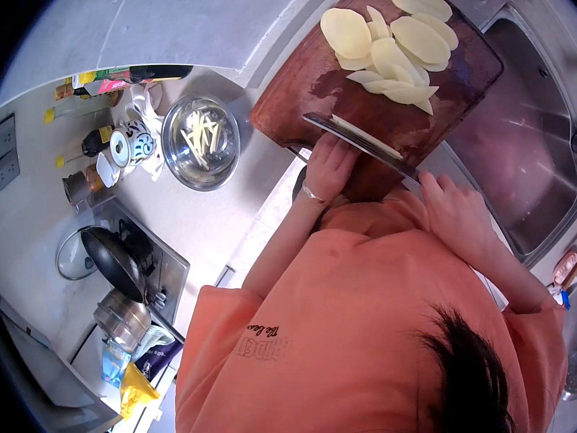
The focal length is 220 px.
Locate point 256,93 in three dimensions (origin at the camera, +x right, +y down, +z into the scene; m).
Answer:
(-0.060, -0.214, 0.341)

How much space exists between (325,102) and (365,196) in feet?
0.544

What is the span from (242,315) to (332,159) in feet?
0.782

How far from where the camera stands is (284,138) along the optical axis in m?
0.346

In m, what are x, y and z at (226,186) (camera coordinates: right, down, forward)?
(-0.131, -0.064, 0.457)

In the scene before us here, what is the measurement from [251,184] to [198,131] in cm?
15.8

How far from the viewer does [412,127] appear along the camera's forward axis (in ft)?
0.918

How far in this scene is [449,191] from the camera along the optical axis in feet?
0.646

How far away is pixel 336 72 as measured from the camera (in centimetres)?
27.2

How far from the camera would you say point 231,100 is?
1.168 ft

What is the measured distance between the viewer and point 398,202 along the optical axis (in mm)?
338

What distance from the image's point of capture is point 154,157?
1.532ft

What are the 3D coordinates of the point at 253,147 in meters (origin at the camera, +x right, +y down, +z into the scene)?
(-0.066, -0.128, 0.395)

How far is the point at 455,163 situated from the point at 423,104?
143mm

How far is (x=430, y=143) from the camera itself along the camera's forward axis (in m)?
0.281

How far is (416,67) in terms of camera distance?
22.2 centimetres
